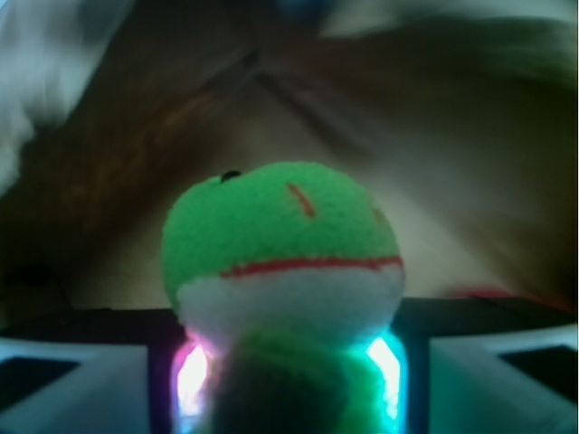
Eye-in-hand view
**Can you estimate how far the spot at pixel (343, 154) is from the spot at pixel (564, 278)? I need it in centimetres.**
around 11 cm

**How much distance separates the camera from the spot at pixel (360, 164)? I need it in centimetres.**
around 14 cm

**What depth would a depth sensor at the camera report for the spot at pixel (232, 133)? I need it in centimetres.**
around 15 cm

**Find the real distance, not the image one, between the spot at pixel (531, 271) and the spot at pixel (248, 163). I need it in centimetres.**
around 14 cm

